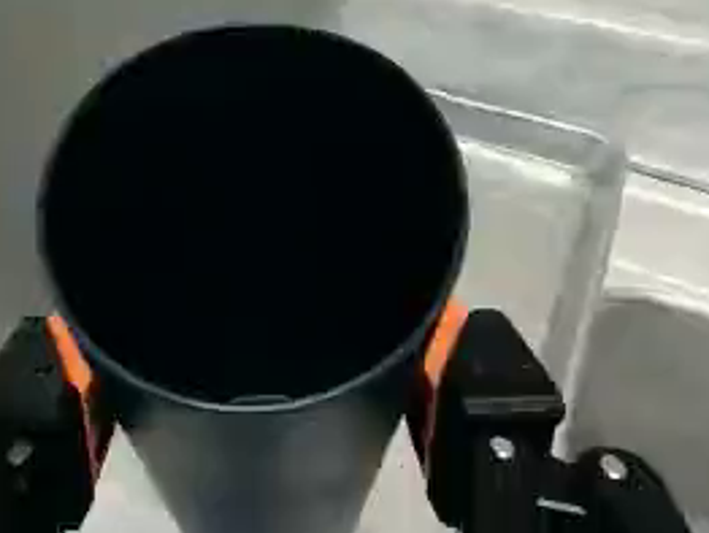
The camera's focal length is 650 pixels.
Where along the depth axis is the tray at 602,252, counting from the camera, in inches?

about 16 in

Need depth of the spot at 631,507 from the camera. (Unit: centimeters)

about 13 cm

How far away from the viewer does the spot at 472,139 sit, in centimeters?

about 48 cm

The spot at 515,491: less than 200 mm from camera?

yes

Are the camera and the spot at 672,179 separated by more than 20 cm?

yes

